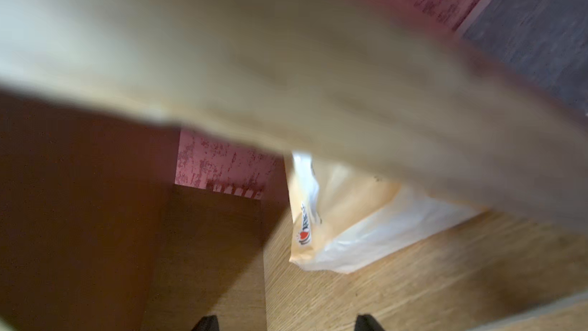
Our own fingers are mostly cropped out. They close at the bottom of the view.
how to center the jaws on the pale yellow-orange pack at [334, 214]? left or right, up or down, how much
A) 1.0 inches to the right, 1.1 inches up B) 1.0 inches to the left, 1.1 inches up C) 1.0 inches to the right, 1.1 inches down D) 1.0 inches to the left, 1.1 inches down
A
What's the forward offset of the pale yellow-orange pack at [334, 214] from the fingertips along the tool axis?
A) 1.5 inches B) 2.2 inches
A
